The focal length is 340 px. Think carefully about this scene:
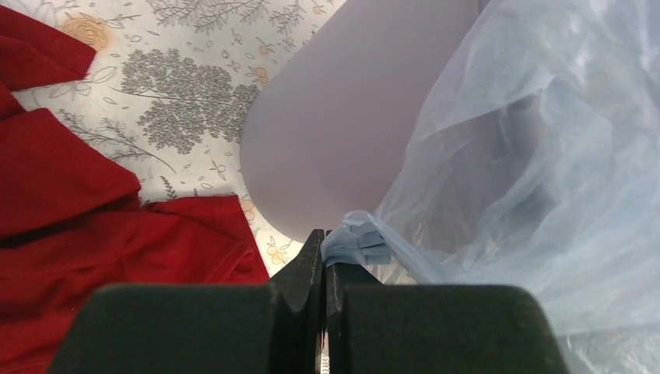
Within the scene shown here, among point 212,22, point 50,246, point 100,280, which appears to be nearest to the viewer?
point 50,246

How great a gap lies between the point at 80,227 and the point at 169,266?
0.223 ft

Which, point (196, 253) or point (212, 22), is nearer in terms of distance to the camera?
point (196, 253)

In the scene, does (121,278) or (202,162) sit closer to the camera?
(121,278)

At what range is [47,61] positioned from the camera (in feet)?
0.742

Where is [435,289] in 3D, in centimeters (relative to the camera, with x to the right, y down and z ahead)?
(1.0, 1.0, 3.4)

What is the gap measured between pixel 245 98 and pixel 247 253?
0.481 ft

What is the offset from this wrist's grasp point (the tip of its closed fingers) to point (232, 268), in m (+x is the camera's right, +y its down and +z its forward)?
(-0.079, 0.045, 0.125)

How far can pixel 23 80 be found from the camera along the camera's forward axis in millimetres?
223

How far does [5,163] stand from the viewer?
203 millimetres

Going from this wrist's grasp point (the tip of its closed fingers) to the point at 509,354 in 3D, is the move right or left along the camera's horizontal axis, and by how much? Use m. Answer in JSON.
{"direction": "right", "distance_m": 0.018}

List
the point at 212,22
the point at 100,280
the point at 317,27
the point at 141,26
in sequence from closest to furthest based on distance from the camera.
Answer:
the point at 100,280
the point at 141,26
the point at 212,22
the point at 317,27

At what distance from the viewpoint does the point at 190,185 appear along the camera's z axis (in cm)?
28.9

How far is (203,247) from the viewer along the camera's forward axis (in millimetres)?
279

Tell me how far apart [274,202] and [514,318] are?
0.264 m

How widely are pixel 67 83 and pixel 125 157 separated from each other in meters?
0.064

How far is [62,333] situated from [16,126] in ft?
0.447

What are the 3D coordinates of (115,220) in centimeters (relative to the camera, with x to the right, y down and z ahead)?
(-15.2, 2.1, 23.4)

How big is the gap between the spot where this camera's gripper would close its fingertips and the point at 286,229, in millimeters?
172

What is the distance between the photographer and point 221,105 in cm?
30.8

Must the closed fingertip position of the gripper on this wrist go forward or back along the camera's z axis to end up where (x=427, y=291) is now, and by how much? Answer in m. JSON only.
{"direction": "back", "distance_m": 0.115}

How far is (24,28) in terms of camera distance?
0.730 ft

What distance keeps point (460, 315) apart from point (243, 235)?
29.2 centimetres

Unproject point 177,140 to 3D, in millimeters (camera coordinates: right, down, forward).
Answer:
(-132, -43, 285)

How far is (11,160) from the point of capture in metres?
0.204

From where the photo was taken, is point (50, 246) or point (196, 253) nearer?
point (50, 246)

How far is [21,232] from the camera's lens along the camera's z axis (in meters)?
0.199
